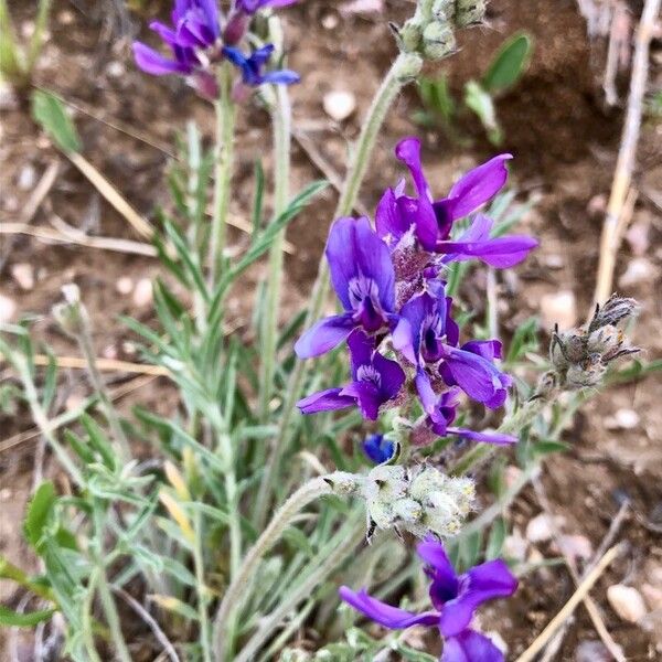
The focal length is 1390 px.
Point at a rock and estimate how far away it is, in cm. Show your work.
Pixel: (558, 310)
Edges: (559, 328), (562, 290)
Size in pixels = sqrt((562 - 559)**2 + (328 - 290)**2) = 38 px
Actual size ~ 1.1 cm
Distance = focal length * actual size / size in pixels = 1390 * 1.1 / 38 = 40.2 cm
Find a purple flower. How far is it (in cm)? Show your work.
Pixel: (448, 211)
Edges: (385, 191), (536, 245)
Size in pixels = sqrt((536 - 385)**2 + (245 - 191)**2) = 160 px
Actual size ~ 2.7 cm
Distance = focal length * actual size / size in pixels = 1390 * 2.7 / 160 = 23.5 cm
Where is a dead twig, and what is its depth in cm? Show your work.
Pixel: (577, 579)
Edges: (537, 478), (617, 661)
Size in pixels = sqrt((617 - 537)**2 + (661 - 478)**2) = 200 px
Actual size ~ 4.9 cm
Distance = focal length * actual size / size in pixels = 1390 * 4.9 / 200 = 34.1 cm
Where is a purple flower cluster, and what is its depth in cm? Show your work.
Pixel: (414, 299)
Edges: (374, 418), (418, 142)
Size in pixels = sqrt((418 - 374)**2 + (418 - 142)**2) = 279 px
Actual size ~ 4.6 cm
Distance = focal length * actual size / size in pixels = 1390 * 4.6 / 279 = 22.9 cm
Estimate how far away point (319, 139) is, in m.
0.435
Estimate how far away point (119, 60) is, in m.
0.449
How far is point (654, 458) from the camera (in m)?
0.371
